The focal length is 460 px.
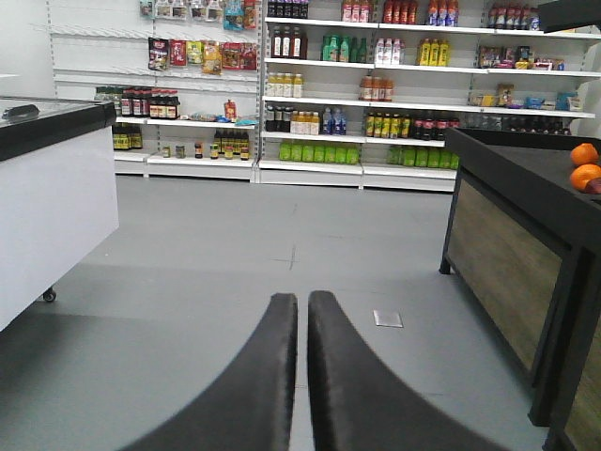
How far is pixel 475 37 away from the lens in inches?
153.79

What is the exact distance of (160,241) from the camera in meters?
2.663

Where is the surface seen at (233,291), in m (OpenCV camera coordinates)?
(-0.292, 0.379, 2.153)

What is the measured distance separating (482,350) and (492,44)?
2.984 m

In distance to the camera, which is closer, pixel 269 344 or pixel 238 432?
pixel 238 432

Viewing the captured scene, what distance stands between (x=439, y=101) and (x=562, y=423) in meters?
3.258

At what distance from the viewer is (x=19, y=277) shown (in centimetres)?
128.6

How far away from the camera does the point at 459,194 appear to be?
2247mm

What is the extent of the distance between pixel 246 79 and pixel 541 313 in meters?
3.249

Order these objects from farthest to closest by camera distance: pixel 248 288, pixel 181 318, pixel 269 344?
pixel 248 288
pixel 181 318
pixel 269 344

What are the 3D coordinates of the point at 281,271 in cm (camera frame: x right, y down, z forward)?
(-7.9, 31.5, 238.4)

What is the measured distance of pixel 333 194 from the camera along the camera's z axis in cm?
378.1

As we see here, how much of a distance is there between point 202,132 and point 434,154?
2054 mm

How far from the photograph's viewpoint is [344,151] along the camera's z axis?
404.9 centimetres

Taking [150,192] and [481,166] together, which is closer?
[481,166]

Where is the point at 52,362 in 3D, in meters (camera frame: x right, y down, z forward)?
(-0.838, 0.524, 1.615)

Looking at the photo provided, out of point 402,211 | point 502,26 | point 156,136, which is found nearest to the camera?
point 402,211

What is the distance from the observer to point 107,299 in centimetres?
203.3

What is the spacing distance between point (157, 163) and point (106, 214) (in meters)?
2.199

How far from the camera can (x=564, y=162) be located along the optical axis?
189.5 centimetres

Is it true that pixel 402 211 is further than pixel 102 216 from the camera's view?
Yes

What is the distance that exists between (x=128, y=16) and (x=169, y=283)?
2779mm

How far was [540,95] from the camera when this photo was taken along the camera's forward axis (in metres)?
4.022
